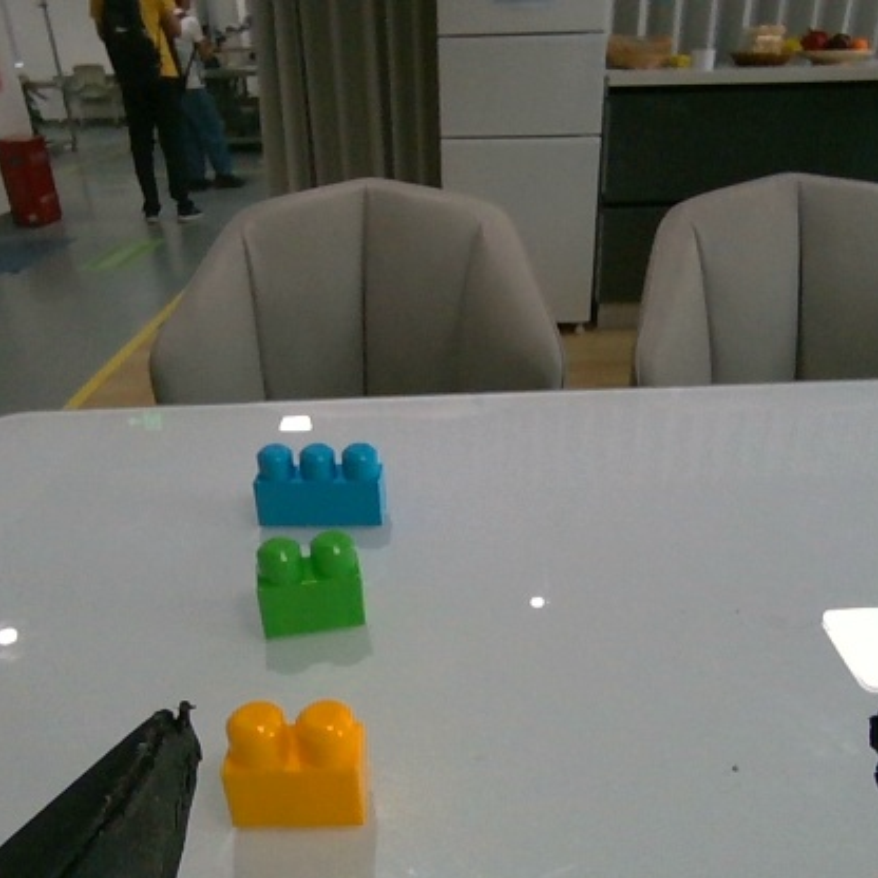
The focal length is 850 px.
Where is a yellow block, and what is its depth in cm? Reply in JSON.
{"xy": [294, 762], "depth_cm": 37.6}
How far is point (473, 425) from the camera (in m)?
0.82
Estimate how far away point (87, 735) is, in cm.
46.4
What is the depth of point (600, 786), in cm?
41.7
